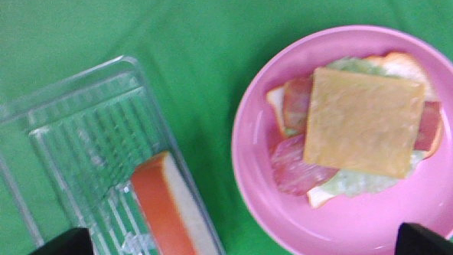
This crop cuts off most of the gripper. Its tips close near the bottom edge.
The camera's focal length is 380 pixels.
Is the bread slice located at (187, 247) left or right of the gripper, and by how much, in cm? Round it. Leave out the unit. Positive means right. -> -3
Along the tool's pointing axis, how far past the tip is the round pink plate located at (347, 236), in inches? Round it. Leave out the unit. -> 7
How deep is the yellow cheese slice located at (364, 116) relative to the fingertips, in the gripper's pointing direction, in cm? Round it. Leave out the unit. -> 19
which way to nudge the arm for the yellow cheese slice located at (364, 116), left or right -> right
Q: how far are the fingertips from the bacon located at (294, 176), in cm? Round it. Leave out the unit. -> 20
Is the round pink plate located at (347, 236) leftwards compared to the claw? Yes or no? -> No.
